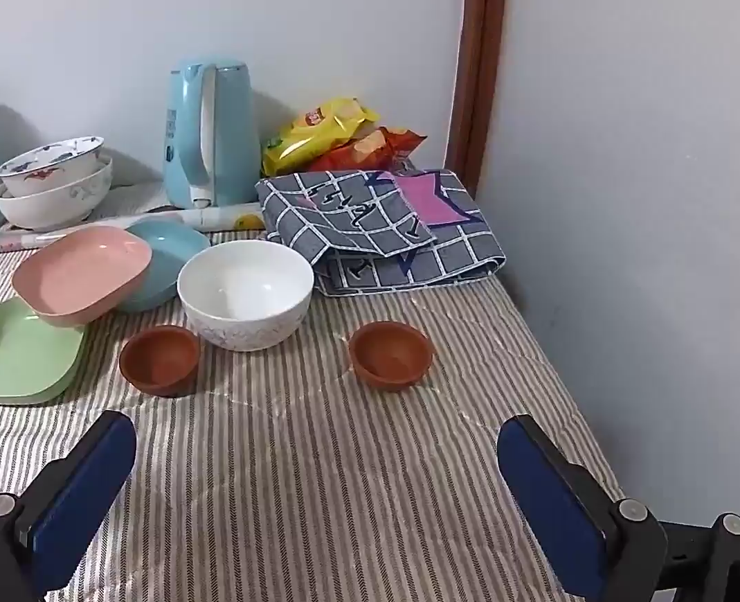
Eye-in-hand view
Which would the camera see as farther away: point (251, 53) or point (401, 240)?
point (251, 53)

which is nearer, point (170, 19) or point (277, 521)
point (277, 521)

How far does the camera sit from point (86, 406)? Report lengths in m. Just the number.
0.294

Which is at a greater distance from the camera, point (450, 195) or point (423, 464)?
point (450, 195)

What is the true 3D distance from point (277, 521) to point (401, 240)? Report lengths in m. Just the number.
0.327

